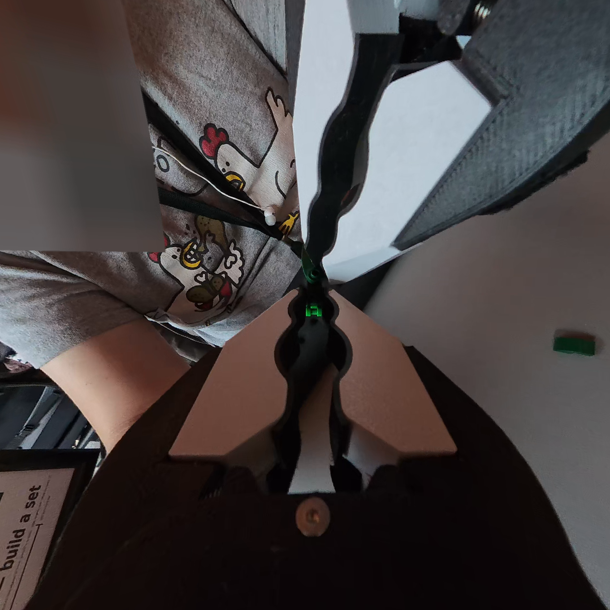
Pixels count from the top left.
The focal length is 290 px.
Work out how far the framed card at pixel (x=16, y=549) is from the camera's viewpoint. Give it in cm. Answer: 36.6 cm
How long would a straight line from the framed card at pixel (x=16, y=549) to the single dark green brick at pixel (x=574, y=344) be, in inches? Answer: 24.1 in
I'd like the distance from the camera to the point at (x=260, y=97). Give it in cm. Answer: 30.9 cm
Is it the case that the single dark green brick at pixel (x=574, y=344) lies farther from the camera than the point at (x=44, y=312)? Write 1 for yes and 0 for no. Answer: 0
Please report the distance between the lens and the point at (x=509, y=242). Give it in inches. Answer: 8.0 in
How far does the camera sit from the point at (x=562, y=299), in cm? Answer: 16.9 cm
